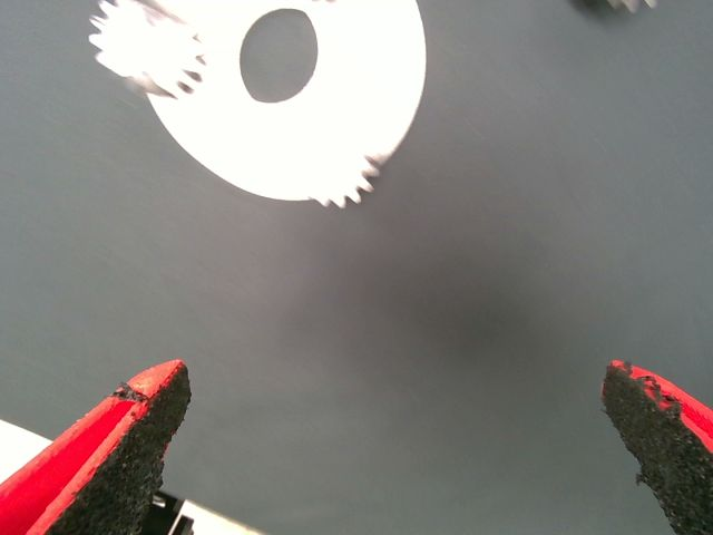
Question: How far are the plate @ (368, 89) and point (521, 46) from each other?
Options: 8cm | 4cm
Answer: 8cm

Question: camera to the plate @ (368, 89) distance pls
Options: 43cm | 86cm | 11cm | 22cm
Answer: 22cm

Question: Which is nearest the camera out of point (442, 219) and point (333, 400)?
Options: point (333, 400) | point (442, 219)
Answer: point (442, 219)

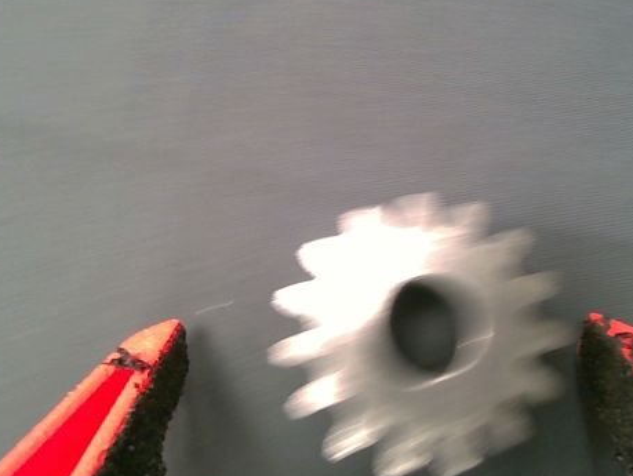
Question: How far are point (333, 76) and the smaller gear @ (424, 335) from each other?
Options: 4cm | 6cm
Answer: 6cm

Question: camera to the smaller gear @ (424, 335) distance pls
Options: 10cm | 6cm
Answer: 10cm

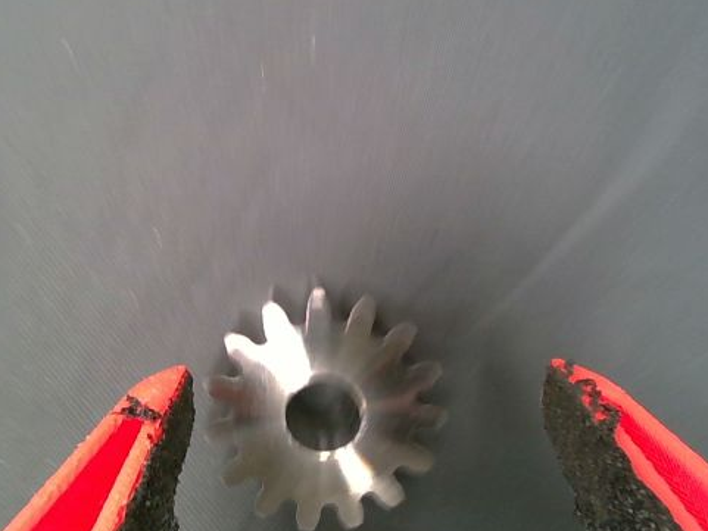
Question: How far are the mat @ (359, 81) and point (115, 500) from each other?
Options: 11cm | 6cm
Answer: 11cm

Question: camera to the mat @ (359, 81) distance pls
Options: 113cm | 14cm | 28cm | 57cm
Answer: 14cm

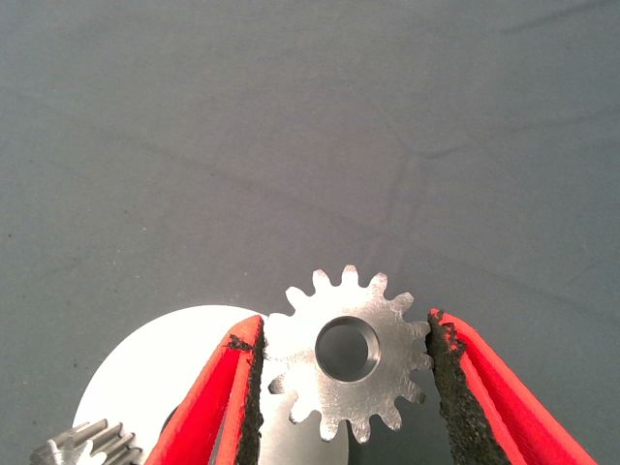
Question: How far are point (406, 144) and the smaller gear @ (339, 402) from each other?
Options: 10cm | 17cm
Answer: 17cm

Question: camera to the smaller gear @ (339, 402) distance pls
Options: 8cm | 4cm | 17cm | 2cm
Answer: 8cm

